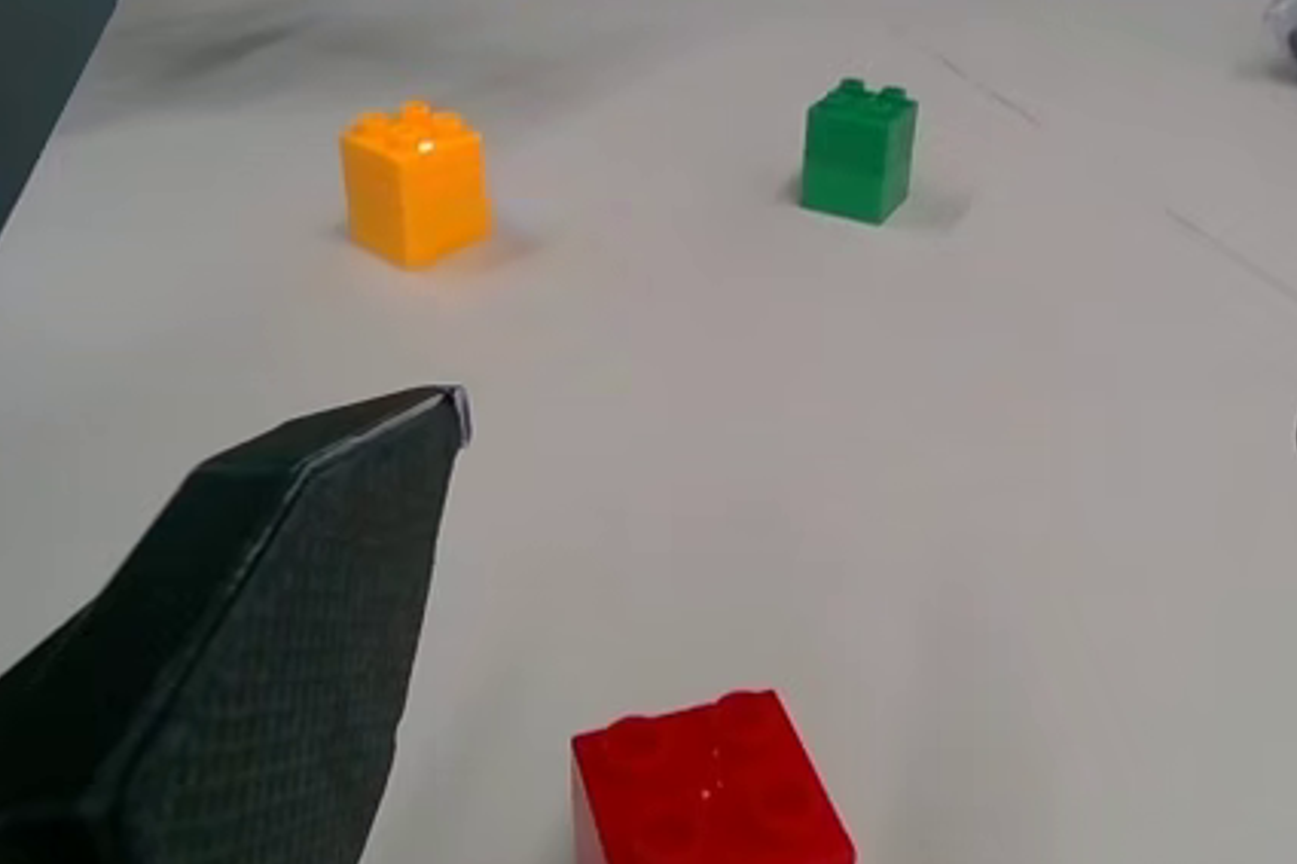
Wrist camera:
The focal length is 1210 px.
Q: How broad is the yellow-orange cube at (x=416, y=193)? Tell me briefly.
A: Something like 4 cm.
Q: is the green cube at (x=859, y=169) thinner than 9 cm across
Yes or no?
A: Yes.
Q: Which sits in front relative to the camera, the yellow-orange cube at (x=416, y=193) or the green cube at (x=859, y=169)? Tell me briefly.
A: The yellow-orange cube sits closer.
